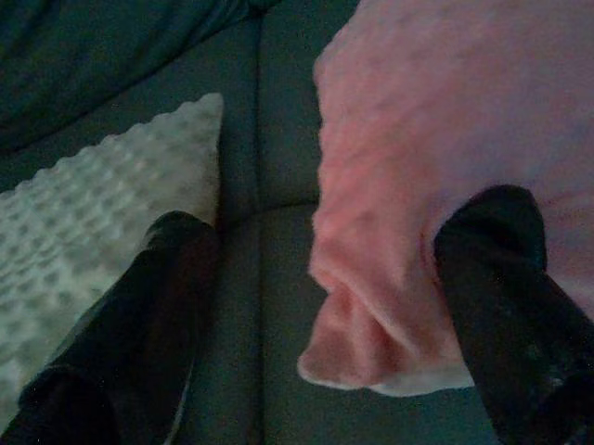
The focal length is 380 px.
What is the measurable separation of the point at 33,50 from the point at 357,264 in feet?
1.533

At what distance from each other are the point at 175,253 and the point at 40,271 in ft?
0.573

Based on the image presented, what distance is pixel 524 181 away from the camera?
10.9 centimetres

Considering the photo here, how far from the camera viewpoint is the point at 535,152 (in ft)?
0.362

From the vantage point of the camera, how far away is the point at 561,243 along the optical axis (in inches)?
4.25

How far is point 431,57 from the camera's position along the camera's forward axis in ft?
0.458

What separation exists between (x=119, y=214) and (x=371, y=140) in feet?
0.481

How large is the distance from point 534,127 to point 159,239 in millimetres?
109

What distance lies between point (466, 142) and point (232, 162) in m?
0.191

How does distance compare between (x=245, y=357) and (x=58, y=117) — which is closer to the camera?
(x=245, y=357)

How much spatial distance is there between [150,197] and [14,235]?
10.7cm

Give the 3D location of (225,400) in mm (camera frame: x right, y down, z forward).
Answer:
(-35, 86, 180)

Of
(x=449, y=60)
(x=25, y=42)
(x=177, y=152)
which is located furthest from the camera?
(x=25, y=42)

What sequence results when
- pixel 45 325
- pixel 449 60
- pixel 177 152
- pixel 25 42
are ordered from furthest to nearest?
1. pixel 25 42
2. pixel 177 152
3. pixel 45 325
4. pixel 449 60

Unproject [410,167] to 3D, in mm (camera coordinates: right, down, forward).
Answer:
(32, -16, 110)

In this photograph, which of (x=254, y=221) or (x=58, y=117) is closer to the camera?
(x=254, y=221)

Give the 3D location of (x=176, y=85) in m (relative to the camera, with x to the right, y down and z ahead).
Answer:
(-0.125, -0.139, 0.384)

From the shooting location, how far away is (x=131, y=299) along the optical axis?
6.5 cm

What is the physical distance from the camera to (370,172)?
11.8 cm

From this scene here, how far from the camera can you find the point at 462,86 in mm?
119

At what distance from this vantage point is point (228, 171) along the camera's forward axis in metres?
0.268

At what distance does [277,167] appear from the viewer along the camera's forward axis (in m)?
0.263

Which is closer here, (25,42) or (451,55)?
(451,55)
